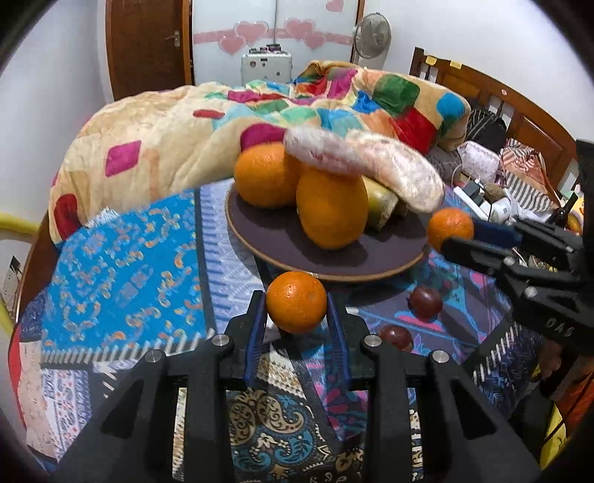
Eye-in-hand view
Input: Need the closer of point 303,343 and the mandarin at 296,302 to the camera.
A) the mandarin at 296,302 B) point 303,343
Output: A
Input: Between point 147,75 and point 326,350, what's closest to the camera?
A) point 326,350 B) point 147,75
Output: A
Input: In this picture, how far from the camera is point 171,212?
A) 11 centimeters B) 21 centimeters
Output: B
Input: Is point 343,334 nearer the camera than point 400,92 is?
A) Yes B) No
Output: A
